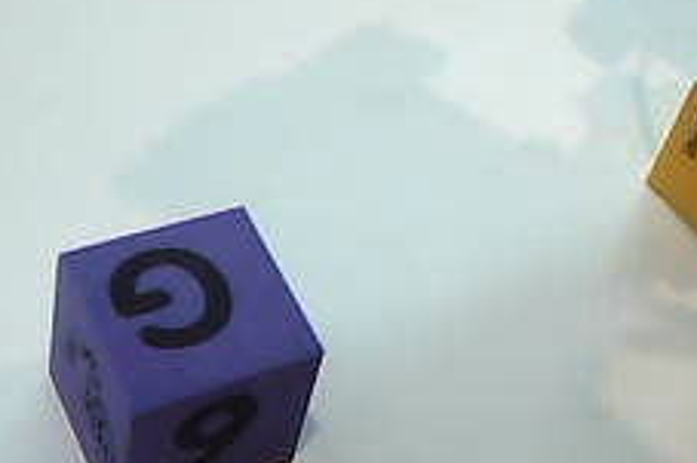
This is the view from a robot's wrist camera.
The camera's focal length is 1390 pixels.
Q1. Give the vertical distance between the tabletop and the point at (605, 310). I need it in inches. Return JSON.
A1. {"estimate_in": 0.0}

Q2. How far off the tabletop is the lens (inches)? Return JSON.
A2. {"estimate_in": 13.2}

